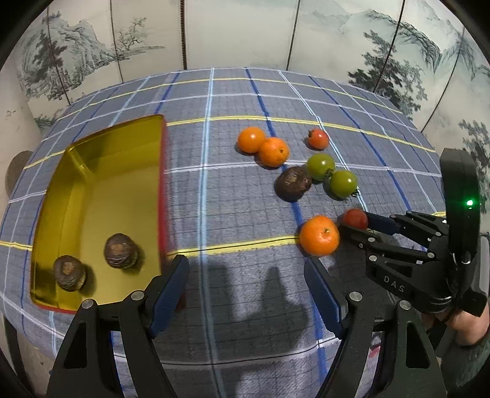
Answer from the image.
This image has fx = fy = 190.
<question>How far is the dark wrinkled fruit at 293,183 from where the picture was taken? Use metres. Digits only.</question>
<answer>0.197</answer>
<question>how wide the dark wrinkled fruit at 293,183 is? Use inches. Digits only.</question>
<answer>1.7</answer>
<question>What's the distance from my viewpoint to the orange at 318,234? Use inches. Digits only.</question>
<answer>6.3</answer>
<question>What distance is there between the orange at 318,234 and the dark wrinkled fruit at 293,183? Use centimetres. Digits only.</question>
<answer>6.5</answer>
